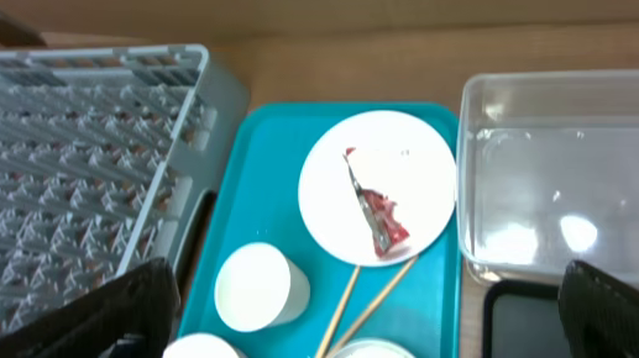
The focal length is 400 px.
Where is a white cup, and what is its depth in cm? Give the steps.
Pixel: (261, 294)
Edges: (225, 324), (289, 260)
Apparent size = √((289 - 225)² + (324 - 260)²) = 91 px
Actual size ≈ 8.1 cm
Depth = focal length × actual size / apparent size = 400 × 8.1 / 91 = 35.6 cm
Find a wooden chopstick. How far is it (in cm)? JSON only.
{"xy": [354, 277], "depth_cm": 43.7}
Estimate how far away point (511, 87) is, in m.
0.406
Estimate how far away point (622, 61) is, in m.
0.490
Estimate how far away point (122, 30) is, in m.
0.702
